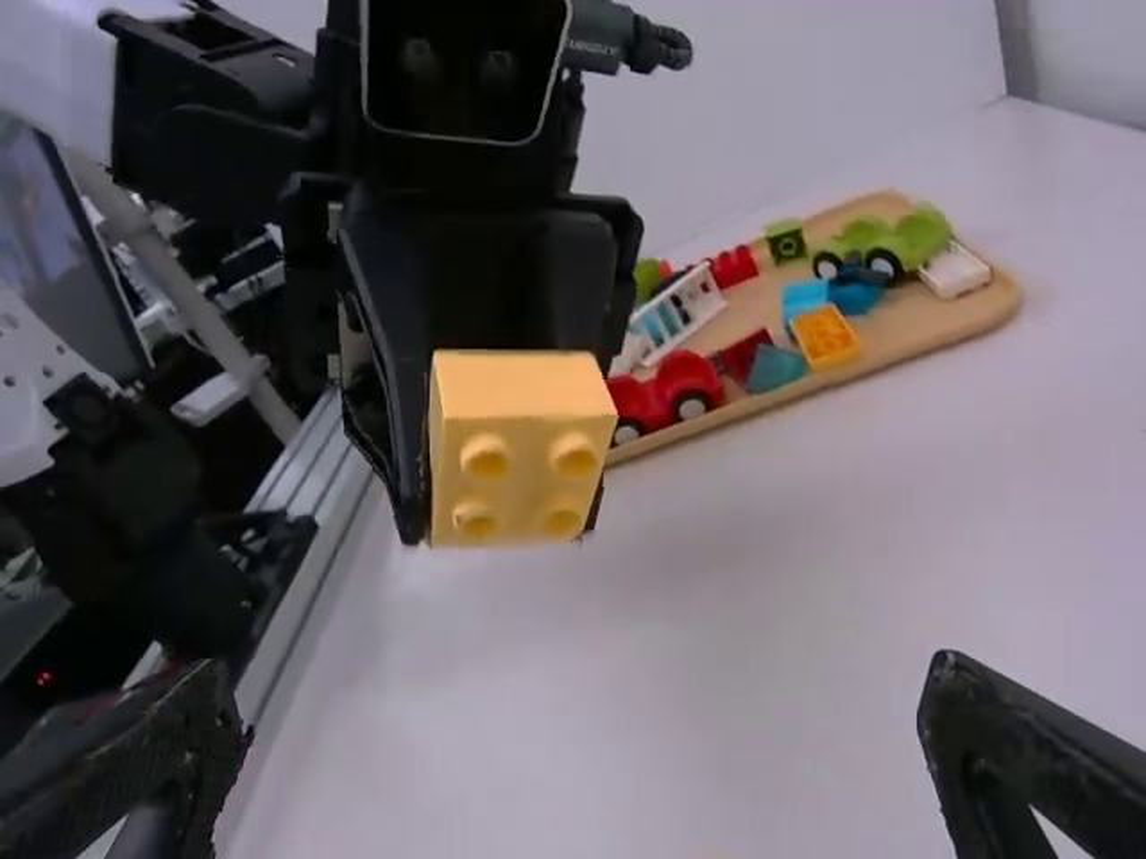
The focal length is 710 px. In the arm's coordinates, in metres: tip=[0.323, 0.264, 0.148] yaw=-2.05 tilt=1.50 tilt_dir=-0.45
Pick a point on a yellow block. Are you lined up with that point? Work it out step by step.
Yellow block: at (518, 448)
Going straight down, the gripper lands: below the image
Error right in the image ≈ -0.004 m
Error up in the image ≈ 0.042 m
Image right, in the arm's axes = (cos(yaw), sin(yaw)) = (cos(-2.05), sin(-2.05)) = (-0.461, -0.887)
Image up, in the arm's axes = (-sin(yaw), cos(yaw)) = (0.887, -0.461)
Move = error right × image right + error up × image up = -0.004 × (-0.461, -0.887) + 0.042 × (0.887, -0.461) = (0.039, -0.016) m
Goal = tip + move = (0.323, 0.264) + (0.039, -0.016) = (0.362, 0.248) m
Distance to move = √(0.039² + (-0.016)²) = 0.042 m
Lined up (within 0.02 m)? 0.042 ≥ 0.02, so no
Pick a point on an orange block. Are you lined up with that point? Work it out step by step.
Orange block: at (828, 337)
Going straight down, the gripper lands: below the image
Error right in the image ≈ 0.105 m
Error up in the image ≈ 0.357 m
Image right, in the arm's axes = (cos(yaw), sin(yaw)) = (cos(-2.05), sin(-2.05)) = (-0.461, -0.887)
Image up, in the arm's axes = (-sin(yaw), cos(yaw)) = (0.887, -0.461)
Move = error right × image right + error up × image up = 0.105 × (-0.461, -0.887) + 0.357 × (0.887, -0.461) = (0.268, -0.258) m
Goal = tip + move = (0.323, 0.264) + (0.268, -0.258) = (0.591, 0.006) m
Distance to move = √(0.268² + (-0.258)²) = 0.372 m
Lined up (within 0.02 m)? 0.372 ≥ 0.02, so no
